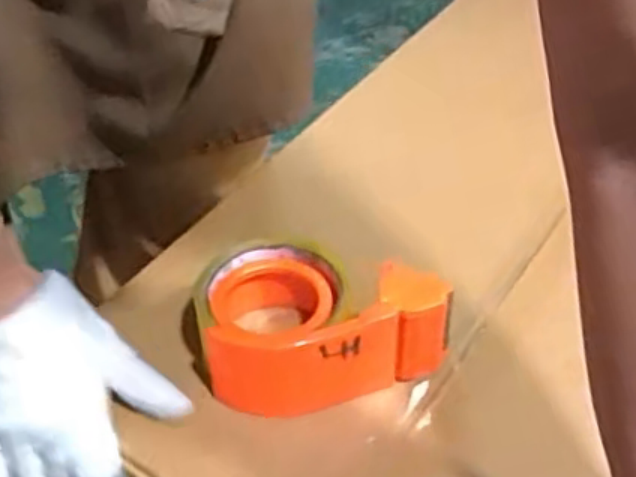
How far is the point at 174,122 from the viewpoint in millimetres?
600

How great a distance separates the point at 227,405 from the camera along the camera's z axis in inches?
19.95

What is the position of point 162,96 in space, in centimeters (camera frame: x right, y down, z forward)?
(-10.9, -9.9, 59.8)

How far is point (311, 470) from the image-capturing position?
476mm

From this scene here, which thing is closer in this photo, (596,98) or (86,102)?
(596,98)

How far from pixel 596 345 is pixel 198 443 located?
0.244m

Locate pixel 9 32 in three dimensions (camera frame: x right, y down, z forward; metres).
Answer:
(-0.218, -0.146, 0.601)

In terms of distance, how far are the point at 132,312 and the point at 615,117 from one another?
37.9 cm

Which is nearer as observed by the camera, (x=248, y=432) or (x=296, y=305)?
(x=248, y=432)

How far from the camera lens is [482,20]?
94.1 cm

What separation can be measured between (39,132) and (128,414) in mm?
239

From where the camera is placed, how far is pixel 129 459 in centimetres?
48.1

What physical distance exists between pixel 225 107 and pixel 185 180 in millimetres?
104

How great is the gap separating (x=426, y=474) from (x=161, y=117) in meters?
0.304

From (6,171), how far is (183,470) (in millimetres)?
267

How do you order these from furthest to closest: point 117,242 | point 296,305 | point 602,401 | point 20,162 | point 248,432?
point 117,242, point 20,162, point 296,305, point 248,432, point 602,401

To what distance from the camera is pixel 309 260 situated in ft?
1.758

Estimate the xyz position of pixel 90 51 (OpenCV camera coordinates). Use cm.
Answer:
(-17.0, -13.9, 63.6)

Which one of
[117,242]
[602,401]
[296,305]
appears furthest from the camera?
[117,242]

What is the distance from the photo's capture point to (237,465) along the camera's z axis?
0.476m

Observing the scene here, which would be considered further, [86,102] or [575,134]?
[86,102]

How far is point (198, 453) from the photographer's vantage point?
0.481 metres

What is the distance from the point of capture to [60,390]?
0.469m
